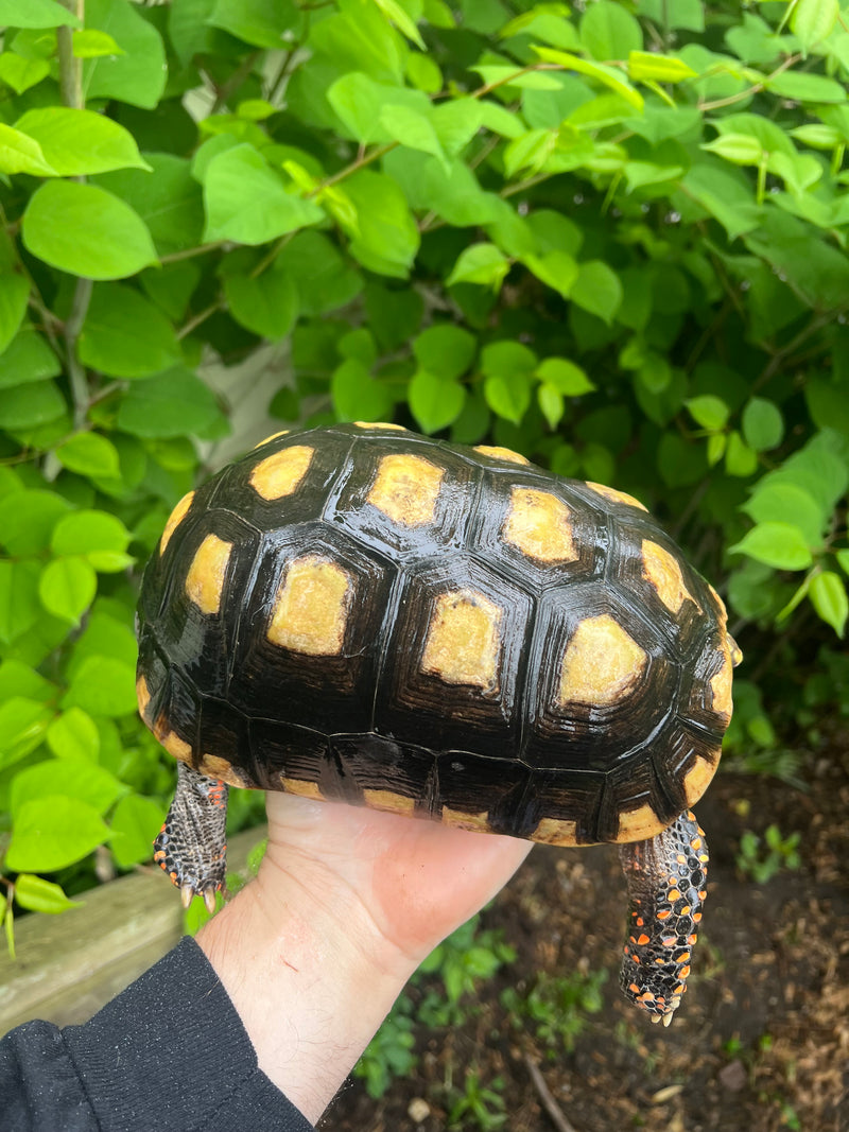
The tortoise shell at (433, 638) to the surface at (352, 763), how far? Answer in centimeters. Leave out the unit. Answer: 6.1
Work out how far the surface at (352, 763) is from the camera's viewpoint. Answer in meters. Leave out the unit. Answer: 0.385
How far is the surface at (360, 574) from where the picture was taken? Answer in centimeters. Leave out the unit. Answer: 36.9
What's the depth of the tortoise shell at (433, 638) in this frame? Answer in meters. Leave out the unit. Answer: 0.364
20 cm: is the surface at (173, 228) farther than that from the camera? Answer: Yes
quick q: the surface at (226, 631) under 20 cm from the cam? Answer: No
